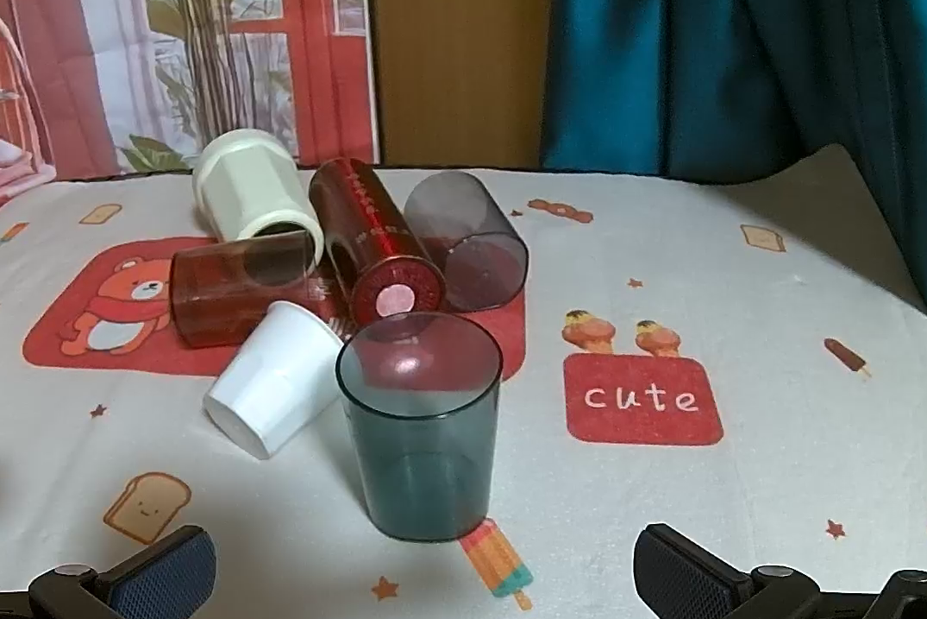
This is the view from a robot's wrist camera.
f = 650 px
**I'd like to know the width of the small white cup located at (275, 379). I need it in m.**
0.05 m

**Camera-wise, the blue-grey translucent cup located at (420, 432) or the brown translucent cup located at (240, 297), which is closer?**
the blue-grey translucent cup

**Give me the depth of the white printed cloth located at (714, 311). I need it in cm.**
43 cm

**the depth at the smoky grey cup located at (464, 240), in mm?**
400 mm

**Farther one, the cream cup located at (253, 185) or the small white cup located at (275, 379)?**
the cream cup

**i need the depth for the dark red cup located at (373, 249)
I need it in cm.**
39 cm

